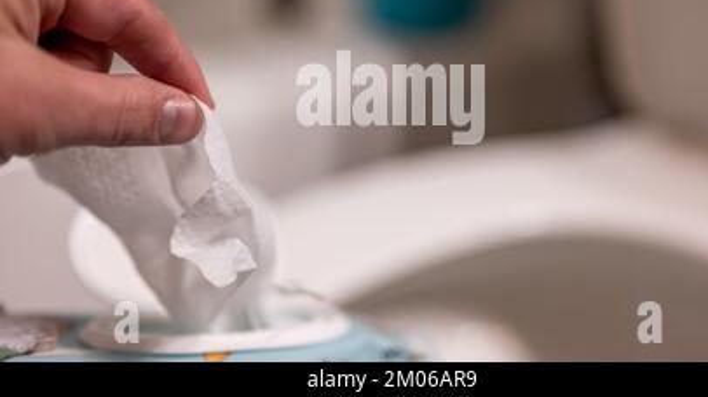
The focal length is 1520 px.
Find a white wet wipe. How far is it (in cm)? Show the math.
Location: (177, 220)
Opposite edges: (63, 148), (262, 289)
Span in pixels = sqrt((262 - 63)^2 + (289 - 148)^2) = 244 px
Actual span ≈ 8.5 cm
Depth = focal length * actual span / span in pixels = 1520 * 8.5 / 244 = 53.0 cm
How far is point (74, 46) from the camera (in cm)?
51.9
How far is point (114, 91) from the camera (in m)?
0.483
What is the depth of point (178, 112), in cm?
49.8
